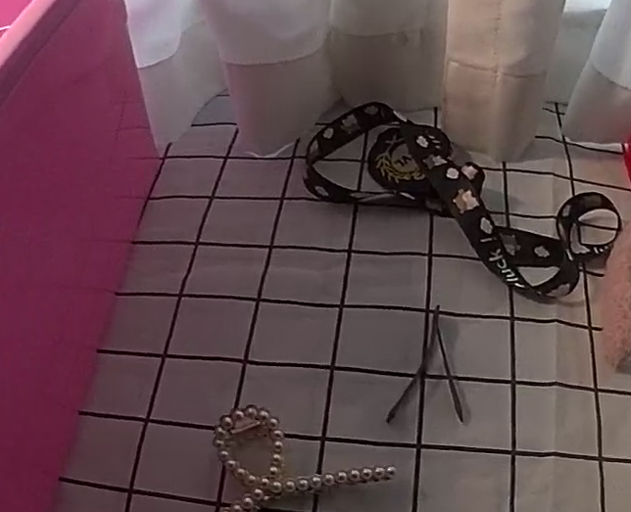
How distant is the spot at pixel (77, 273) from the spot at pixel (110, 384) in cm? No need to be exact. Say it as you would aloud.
Seven centimetres

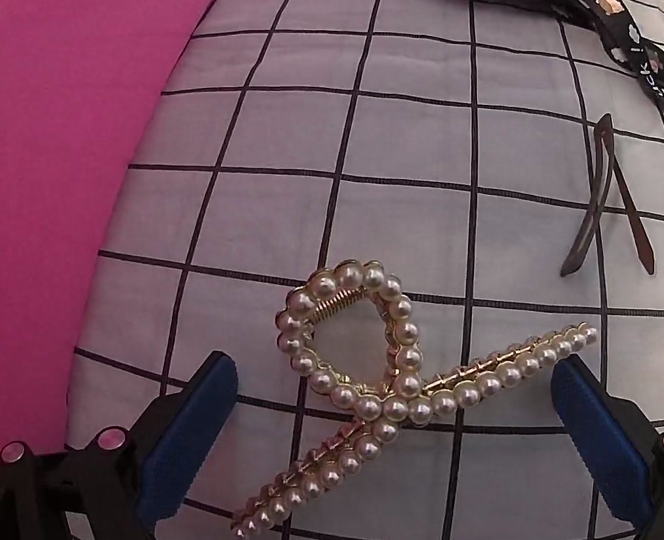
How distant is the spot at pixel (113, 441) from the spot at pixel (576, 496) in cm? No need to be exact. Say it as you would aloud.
Thirteen centimetres

